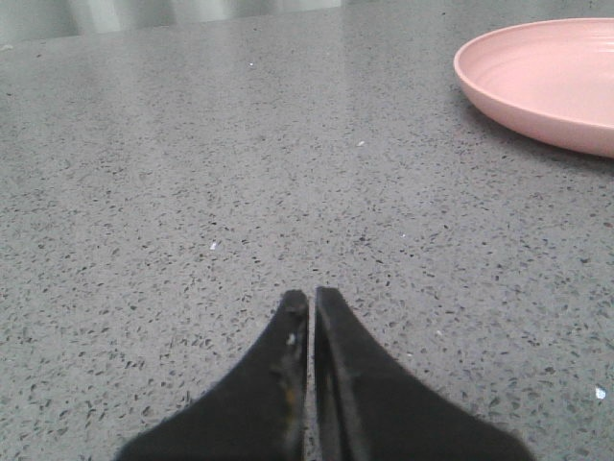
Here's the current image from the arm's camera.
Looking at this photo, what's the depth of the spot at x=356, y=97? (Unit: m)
0.358
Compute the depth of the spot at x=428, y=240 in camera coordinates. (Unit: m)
0.213
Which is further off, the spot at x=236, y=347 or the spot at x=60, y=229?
spot at x=60, y=229
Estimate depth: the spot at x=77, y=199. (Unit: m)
0.274
